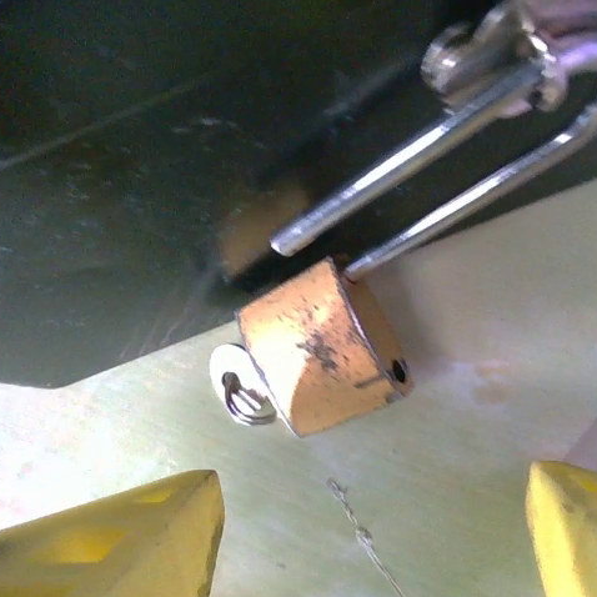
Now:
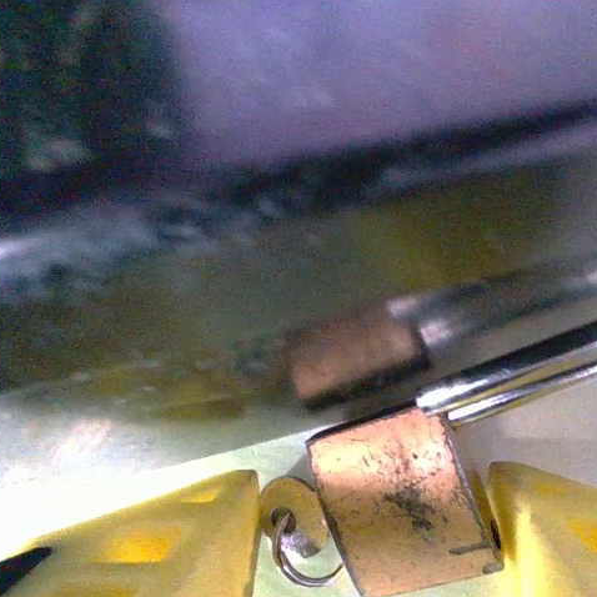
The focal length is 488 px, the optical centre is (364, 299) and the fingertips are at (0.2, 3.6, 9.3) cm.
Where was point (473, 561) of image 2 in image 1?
[376, 392]
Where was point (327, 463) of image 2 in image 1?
[252, 325]
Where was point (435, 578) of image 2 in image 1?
[348, 412]
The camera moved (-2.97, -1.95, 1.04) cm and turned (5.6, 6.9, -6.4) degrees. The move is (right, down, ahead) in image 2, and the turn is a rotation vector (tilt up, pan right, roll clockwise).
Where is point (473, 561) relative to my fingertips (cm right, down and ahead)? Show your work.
Match in image 1: (376, 392)
Lens distortion: small
Corrected for the turn = (376, 392) rotated by (-5.6, -6.9, 6.4) degrees = (303, 441)
Shift in x = 303 − 473 = -170 px
Pixels from centre = 303 − 364 = -61 px
Depth = (focal length × move right − pixels from centre × move ahead) ÷ shift = (488 × (-2.97) − (-61) × 1.04) ÷ (-170) = (-1449.36 − (-63.44)) ÷ (-170) = -1385.92 ÷ (-170) = 8.2 cm
Right of the camera = (x − centre x) × depth ÷ focal length = (473 − 364) × 8.2 ÷ 488 = 1.8 cm
Down from the camera = (y − centre y) × depth ÷ focal length = (561 − 299) × 8.2 ÷ 488 = 4.4 cm
Offset = (right, down, depth) − fingertips = (1.8, 4.4, 8.2) − (0.2, 3.6, 9.3) = (1.6, 0.8, -1.1) cm
Is that point where the fingertips would close? yes
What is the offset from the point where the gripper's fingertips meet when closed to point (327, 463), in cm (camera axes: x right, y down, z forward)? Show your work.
Match in image 1: (252, 325)
Lens distortion: small
Corrected for the turn = (252, 325) rotated by (-5.6, -6.9, 6.4) degrees = (182, 358)
Shift in x = 182 − 327 = -145 px
Pixels from centre = 182 − 364 = -182 px
Depth = (focal length × move right − pixels from centre × move ahead) ÷ shift = (488 × (-2.97) − (-182) × 1.04) ÷ (-145) = (-1449.36 − (-189.28)) ÷ (-145) = -1260.08 ÷ (-145) = 8.7 cm
Right of the camera = (x − centre x) × depth ÷ focal length = (327 − 364) × 8.7 ÷ 488 = -0.7 cm
Down from the camera = (y − centre y) × depth ÷ focal length = (463 − 299) × 8.7 ÷ 488 = 2.9 cm
Offset = (right, down, depth) − fingertips = (-0.7, 2.9, 8.7) − (0.2, 3.6, 9.3) = (-0.9, -0.7, -0.6) cm
Is that point where the fingertips would close? yes
